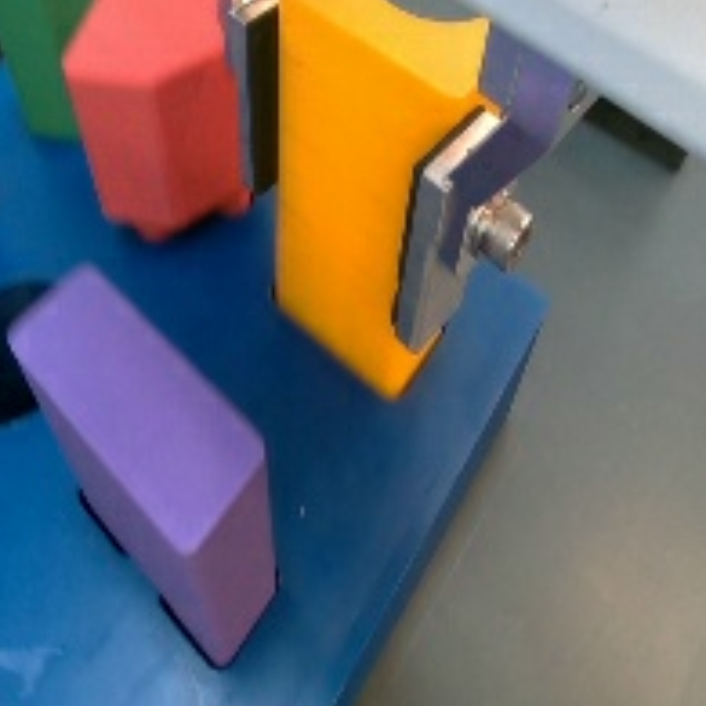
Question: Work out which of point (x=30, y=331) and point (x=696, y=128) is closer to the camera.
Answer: point (x=696, y=128)

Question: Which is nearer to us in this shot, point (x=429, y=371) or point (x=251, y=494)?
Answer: point (x=251, y=494)

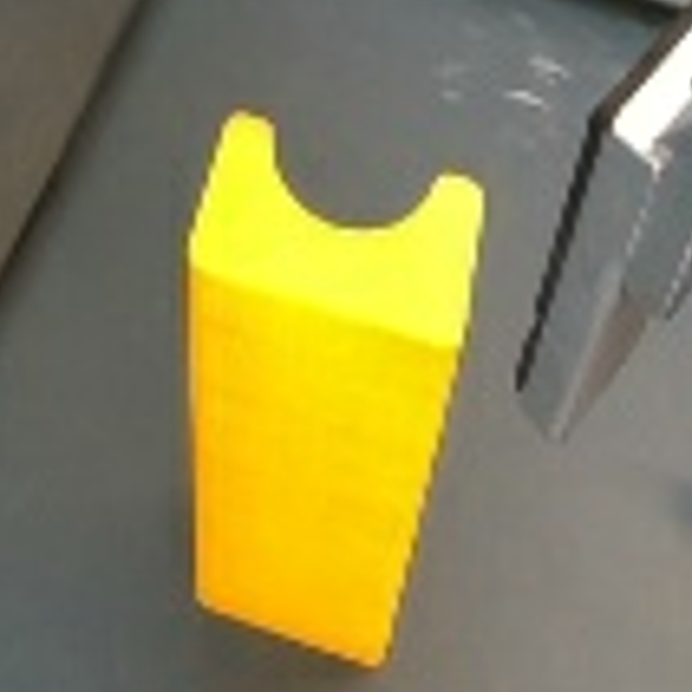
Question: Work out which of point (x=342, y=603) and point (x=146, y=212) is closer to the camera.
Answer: point (x=342, y=603)

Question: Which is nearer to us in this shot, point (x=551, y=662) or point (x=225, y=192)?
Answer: point (x=225, y=192)

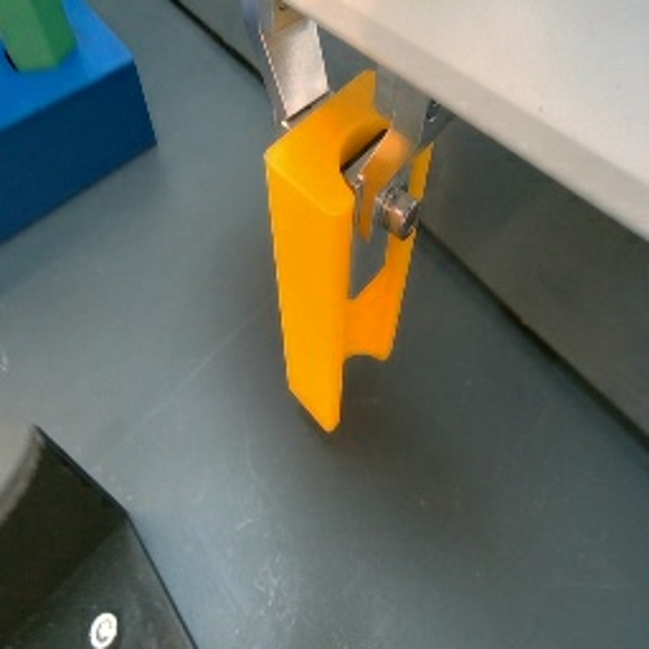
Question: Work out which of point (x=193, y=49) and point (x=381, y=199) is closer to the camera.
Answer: point (x=381, y=199)

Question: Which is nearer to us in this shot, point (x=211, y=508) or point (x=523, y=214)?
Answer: point (x=211, y=508)

